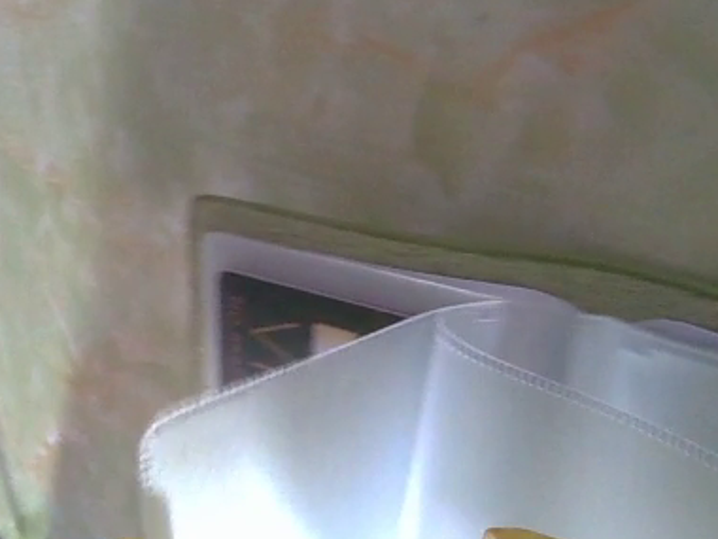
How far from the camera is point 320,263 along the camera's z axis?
152mm

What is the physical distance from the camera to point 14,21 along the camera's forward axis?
0.758 feet

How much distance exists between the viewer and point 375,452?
5.62 inches

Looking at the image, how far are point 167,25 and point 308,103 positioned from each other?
5.2 cm

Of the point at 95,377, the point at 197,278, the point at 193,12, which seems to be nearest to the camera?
the point at 193,12

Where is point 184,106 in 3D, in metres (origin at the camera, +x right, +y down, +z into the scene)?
(-0.042, -0.039, 0.175)

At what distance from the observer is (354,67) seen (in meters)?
0.136

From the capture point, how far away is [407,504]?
0.146m

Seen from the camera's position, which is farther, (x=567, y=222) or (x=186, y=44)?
(x=186, y=44)

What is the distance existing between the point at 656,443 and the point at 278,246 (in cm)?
8.5

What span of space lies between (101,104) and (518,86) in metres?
0.133

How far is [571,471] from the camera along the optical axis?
0.117 metres

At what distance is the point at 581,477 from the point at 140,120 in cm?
13.8

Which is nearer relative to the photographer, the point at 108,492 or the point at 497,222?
the point at 497,222

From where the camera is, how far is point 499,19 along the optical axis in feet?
0.373

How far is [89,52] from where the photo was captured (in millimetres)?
202

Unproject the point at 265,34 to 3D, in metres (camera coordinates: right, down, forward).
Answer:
(-0.019, -0.048, 0.150)

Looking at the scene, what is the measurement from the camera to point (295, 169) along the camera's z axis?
15.3 centimetres

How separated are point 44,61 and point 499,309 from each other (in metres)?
0.172

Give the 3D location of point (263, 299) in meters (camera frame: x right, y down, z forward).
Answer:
(-0.022, 0.007, 0.167)

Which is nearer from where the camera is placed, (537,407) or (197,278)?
(537,407)

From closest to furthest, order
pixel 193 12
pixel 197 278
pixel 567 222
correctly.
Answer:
pixel 567 222 → pixel 193 12 → pixel 197 278

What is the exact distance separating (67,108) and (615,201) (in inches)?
6.76
